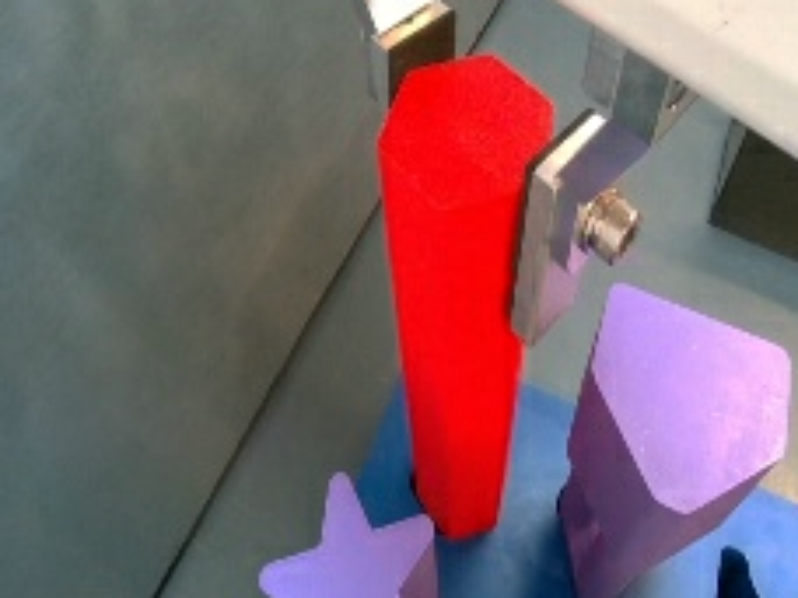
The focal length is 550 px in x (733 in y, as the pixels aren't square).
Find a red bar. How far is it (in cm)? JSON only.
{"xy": [460, 141], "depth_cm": 11.9}
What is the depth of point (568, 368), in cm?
32.8
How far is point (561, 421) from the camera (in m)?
0.259
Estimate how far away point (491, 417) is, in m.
0.171
